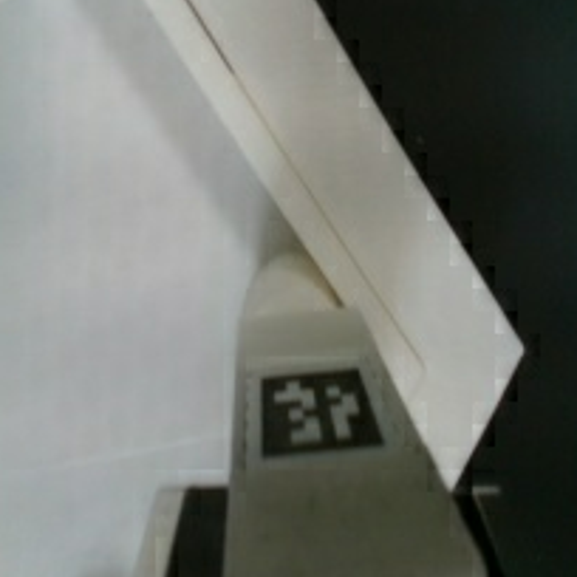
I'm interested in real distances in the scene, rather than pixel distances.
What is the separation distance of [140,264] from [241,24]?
60 millimetres

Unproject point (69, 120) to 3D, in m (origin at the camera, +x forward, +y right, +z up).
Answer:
(0.139, -0.067, 0.029)

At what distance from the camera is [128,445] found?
0.505ft

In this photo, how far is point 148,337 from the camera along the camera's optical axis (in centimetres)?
14.9

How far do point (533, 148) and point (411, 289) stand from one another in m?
0.06

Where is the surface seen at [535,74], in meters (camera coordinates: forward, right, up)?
(0.146, 0.081, 0.039)

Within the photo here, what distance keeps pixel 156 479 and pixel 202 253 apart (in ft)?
0.16

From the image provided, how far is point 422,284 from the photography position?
124 millimetres

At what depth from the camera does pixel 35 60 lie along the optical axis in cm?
13.6

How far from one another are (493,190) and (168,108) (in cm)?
10.8

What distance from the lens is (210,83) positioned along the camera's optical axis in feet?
0.38

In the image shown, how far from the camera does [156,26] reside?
0.448 feet

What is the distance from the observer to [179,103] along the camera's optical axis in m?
0.14

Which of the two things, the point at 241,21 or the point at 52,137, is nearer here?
the point at 241,21

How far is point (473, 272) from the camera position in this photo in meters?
0.12

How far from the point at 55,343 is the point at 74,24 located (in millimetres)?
58

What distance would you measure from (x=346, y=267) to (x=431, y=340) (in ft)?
0.09

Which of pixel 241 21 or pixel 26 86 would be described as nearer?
pixel 241 21

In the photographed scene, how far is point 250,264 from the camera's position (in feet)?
0.49

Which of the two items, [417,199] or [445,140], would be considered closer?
[417,199]

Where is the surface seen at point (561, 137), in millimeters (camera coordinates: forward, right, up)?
(149, 92, 29)
